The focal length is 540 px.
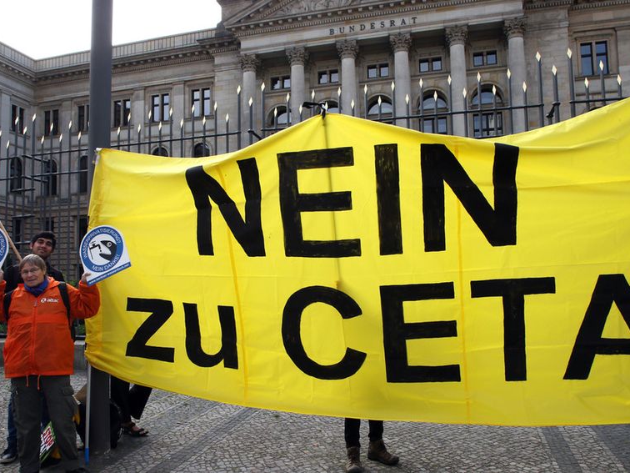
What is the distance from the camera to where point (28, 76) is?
4323 centimetres

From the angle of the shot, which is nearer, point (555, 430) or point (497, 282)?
point (497, 282)

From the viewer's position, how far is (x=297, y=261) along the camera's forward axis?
3901 millimetres

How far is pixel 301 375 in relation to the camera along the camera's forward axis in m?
3.79

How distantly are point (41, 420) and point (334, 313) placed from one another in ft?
8.44

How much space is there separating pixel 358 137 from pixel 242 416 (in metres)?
3.61

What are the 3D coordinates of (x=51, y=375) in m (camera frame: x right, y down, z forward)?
(-2.04, 1.08, 4.09)

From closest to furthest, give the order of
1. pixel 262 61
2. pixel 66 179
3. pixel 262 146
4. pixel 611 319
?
pixel 611 319
pixel 262 146
pixel 66 179
pixel 262 61

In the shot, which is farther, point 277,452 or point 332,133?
point 277,452

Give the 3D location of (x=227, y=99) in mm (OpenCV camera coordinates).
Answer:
(-6831, -10594, 41858)

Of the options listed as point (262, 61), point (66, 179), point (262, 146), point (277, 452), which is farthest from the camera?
point (262, 61)

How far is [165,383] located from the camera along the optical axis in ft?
13.5

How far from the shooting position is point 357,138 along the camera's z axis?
153 inches

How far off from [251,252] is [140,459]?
2159mm

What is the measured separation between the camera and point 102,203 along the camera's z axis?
4546 millimetres

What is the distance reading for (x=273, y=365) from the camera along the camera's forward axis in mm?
3853

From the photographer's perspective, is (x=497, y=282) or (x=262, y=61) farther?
(x=262, y=61)

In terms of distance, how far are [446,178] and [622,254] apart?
45.1 inches

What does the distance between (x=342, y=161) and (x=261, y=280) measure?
1.04m

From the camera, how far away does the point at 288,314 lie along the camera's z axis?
12.7ft

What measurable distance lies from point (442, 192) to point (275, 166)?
1.20 metres

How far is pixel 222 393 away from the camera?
13.0 ft

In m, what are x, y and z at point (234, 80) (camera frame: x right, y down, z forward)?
(-6.33, -12.24, 42.45)
